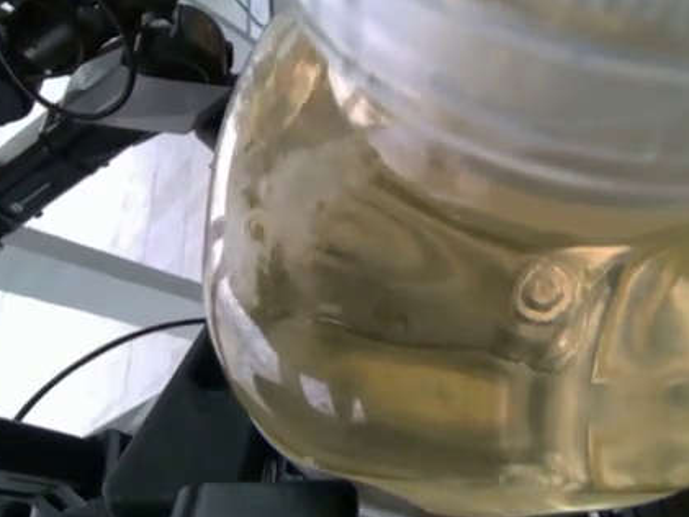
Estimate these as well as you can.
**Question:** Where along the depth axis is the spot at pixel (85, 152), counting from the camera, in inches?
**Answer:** 19.4

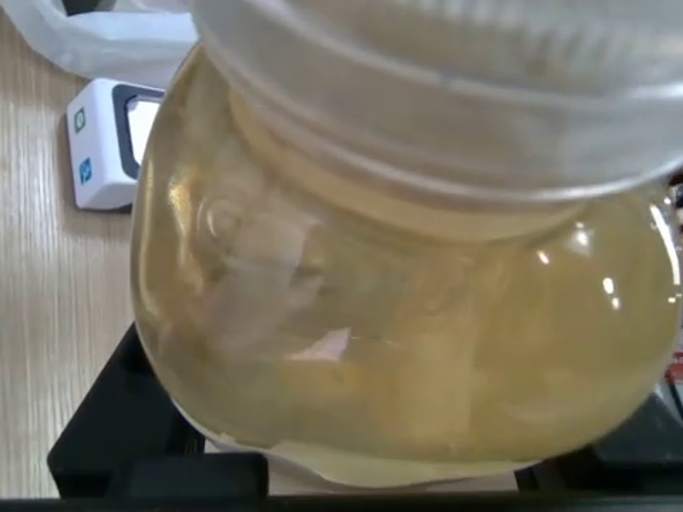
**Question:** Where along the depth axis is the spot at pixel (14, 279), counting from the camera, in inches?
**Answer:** 12.2

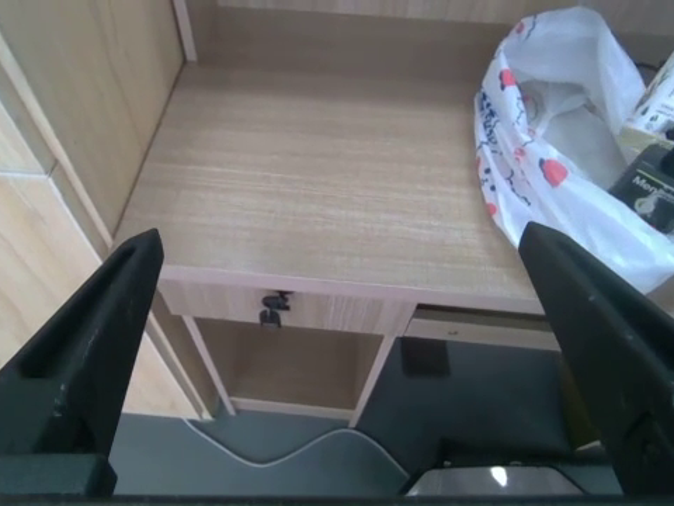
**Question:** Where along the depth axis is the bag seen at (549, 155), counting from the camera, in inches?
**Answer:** 17.4

